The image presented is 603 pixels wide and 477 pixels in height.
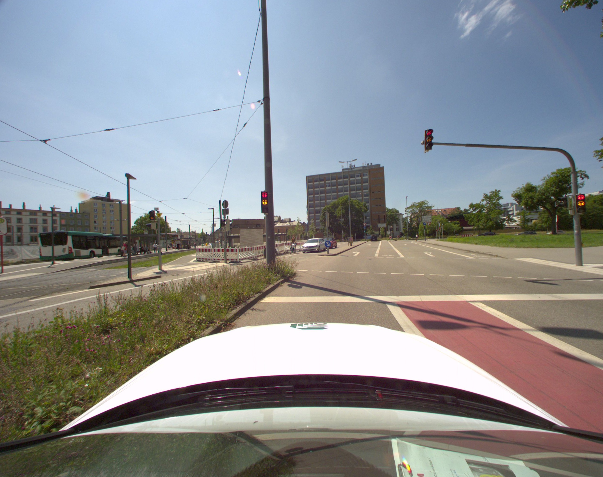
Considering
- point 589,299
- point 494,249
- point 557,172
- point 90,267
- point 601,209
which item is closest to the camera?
point 589,299

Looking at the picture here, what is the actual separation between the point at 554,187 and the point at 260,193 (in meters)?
51.4

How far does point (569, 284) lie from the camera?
668 cm

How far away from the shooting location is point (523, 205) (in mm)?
41249

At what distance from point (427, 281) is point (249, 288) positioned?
5.86 meters

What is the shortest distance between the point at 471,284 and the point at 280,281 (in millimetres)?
5992

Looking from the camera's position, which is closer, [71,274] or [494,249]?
[71,274]

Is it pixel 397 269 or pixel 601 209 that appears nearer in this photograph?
pixel 397 269

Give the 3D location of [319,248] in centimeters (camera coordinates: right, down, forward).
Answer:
(138, 112, 2320)

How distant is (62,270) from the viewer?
15.6 meters

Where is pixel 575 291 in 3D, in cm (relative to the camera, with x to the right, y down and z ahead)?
(707, 140, 591)

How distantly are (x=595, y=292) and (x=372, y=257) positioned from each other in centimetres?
1128

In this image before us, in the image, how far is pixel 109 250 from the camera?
29941mm

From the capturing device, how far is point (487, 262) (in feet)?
39.6

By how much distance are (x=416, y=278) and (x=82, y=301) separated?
10501 mm

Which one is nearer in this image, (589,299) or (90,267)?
(589,299)

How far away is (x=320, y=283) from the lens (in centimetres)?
735

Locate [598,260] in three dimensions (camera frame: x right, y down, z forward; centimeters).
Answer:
(1440, 112, 1110)

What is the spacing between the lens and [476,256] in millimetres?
15417

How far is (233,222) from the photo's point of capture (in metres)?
62.1

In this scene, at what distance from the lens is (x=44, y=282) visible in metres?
10.8

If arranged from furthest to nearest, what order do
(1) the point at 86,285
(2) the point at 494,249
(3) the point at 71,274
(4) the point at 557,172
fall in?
(4) the point at 557,172, (2) the point at 494,249, (3) the point at 71,274, (1) the point at 86,285

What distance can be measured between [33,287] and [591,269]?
2294 cm
